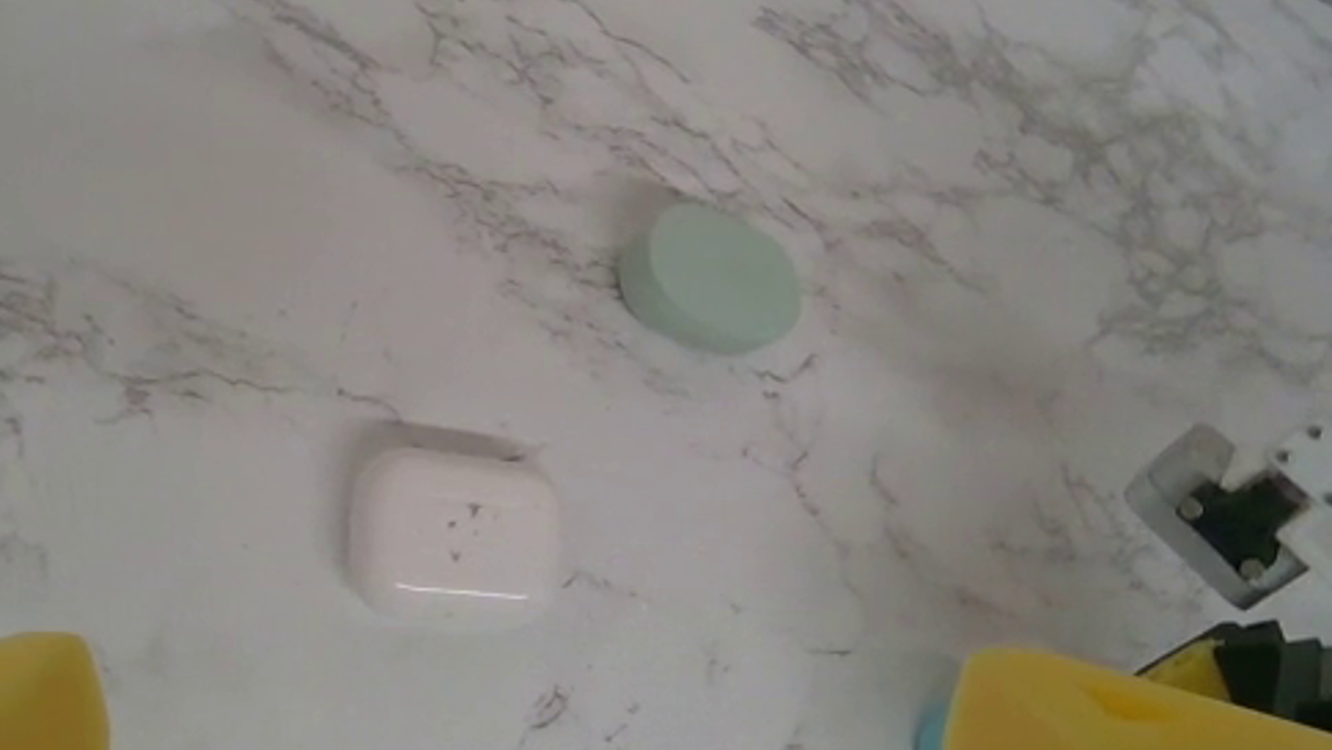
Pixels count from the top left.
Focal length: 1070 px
Left/right direction to push the white case at (451, 517) to the pale green case at (707, 281): right.
The white case at (451, 517) is the target; the vertical direction the pale green case at (707, 281) needs to travel in the image is down.
